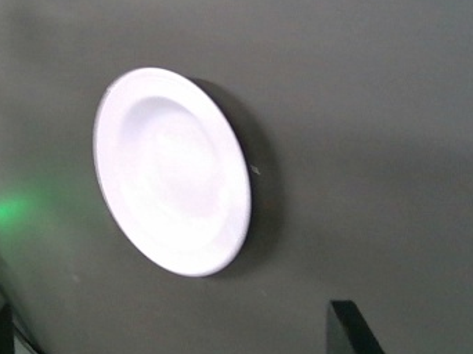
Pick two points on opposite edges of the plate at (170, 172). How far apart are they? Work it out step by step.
Real size ~ 21.9 cm
Edges: (123, 74), (220, 268)
Size in pixels = sqrt((220 - 123)**2 + (268 - 74)**2) = 217 px
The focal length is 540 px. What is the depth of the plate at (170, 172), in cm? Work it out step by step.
Depth = focal length * real size / size in pixels = 540 * 21.9 / 217 = 54.5 cm
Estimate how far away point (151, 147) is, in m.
0.59
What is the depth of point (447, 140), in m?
0.38
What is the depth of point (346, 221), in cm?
45.3
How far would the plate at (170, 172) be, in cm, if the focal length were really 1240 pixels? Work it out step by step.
Depth = focal length * real size / size in pixels = 1240 * 21.9 / 217 = 125.1 cm
